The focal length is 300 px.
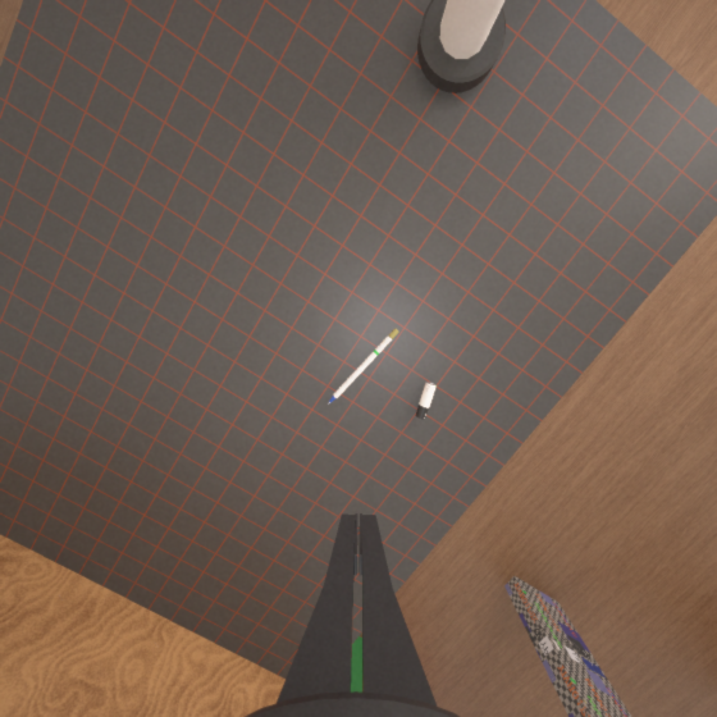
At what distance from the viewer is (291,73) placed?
337 mm

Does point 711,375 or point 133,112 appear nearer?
point 133,112

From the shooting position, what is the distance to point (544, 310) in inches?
15.19

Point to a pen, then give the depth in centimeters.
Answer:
[364,364], 39.6 centimeters

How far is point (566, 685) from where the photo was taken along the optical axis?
1.023m

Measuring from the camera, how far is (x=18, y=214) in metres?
0.371

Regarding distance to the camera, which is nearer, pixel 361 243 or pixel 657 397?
pixel 361 243

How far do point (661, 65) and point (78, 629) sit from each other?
1.042 meters

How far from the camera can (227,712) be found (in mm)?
445

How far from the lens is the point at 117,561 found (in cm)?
47.5

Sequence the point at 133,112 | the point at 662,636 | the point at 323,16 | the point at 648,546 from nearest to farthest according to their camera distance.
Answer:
the point at 323,16
the point at 133,112
the point at 648,546
the point at 662,636

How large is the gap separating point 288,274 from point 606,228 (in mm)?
399

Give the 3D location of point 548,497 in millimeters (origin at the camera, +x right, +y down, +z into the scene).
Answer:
(850, 621, 1322)

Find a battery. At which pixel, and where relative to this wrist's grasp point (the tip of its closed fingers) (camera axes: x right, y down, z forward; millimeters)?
(425, 400), offset (90, -21, 259)

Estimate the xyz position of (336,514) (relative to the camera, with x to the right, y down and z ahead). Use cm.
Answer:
(-3.4, 23.8, 45.2)

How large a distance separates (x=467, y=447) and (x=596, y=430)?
120.1 centimetres

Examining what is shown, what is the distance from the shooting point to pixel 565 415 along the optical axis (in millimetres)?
1243

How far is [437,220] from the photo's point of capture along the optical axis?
14.40 inches

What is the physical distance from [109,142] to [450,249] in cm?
43.1
